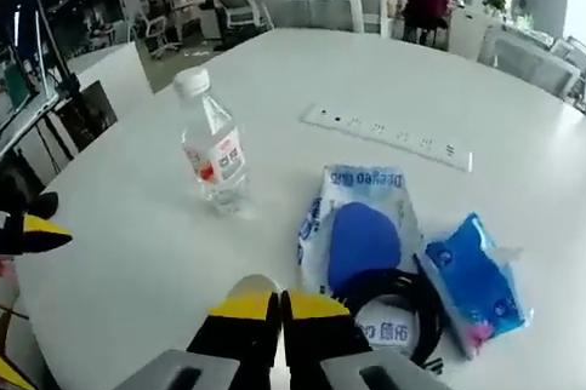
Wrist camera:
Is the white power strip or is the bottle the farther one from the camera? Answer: the white power strip
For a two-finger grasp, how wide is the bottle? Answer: 2.4 in
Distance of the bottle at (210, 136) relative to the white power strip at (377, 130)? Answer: 12.6 in
